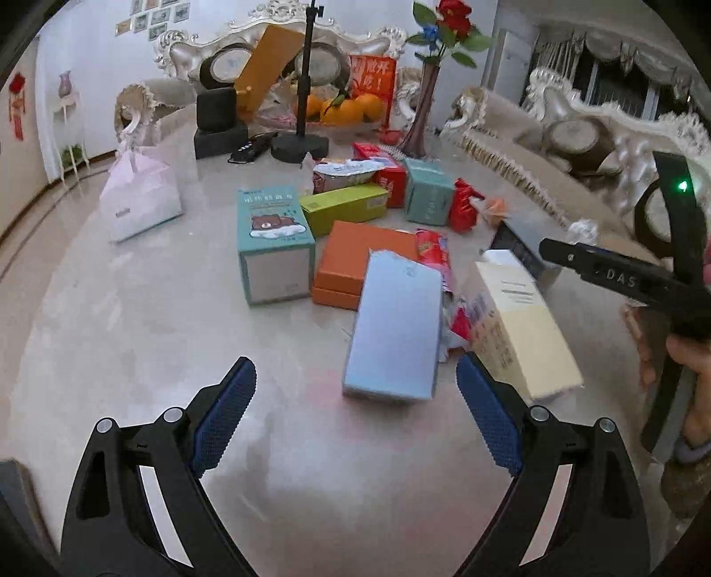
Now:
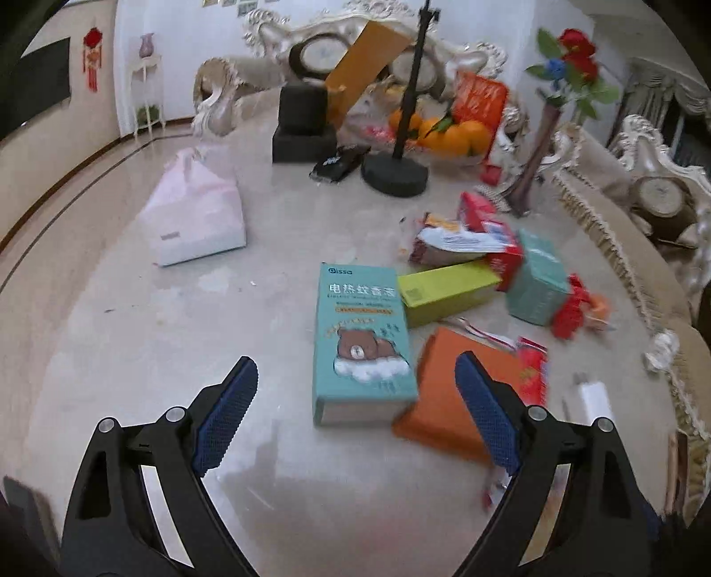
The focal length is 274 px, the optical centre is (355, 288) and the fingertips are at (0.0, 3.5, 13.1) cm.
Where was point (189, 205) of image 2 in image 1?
[135, 185]
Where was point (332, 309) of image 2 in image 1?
[246, 210]
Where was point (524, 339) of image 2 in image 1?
[420, 229]
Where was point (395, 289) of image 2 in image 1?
[294, 196]
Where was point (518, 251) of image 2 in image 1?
[402, 169]
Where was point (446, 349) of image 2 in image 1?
[343, 231]
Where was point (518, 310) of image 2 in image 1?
[413, 215]
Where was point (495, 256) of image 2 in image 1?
[381, 175]
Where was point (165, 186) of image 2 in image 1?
[115, 174]
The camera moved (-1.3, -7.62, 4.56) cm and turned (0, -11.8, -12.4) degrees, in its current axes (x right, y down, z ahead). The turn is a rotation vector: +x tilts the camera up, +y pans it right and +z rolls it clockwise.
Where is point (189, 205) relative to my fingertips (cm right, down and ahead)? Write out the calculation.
Same point in image 1: (135, 185)
Lens distortion: too large to triangulate
Depth ≈ 18.6 cm
Right of the camera ≈ -13.6 cm
Down from the camera ≈ -6.7 cm
From the fingertips = (right, down, depth) - fingertips = (-13.6, -6.7, 18.6) - (0.0, 3.5, 13.1) = (-13.6, -10.2, 5.5) cm
Between the fingers? no
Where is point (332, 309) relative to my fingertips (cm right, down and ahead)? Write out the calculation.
Same point in image 1: (246, 210)
Lens distortion: too large to triangulate
Depth ≈ 13.9 cm
Right of the camera = (x - centre x) × depth / focal length = (332 - 355) × 13.9 / 274 = -1.2 cm
Down from the camera = (y - centre y) × depth / focal length = (309 - 288) × 13.9 / 274 = 1.1 cm
From the fingertips = (right, down, depth) - fingertips = (-1.2, 1.1, 13.9) - (0.0, 3.5, 13.1) = (-1.2, -2.4, 0.8) cm
Between the fingers? no
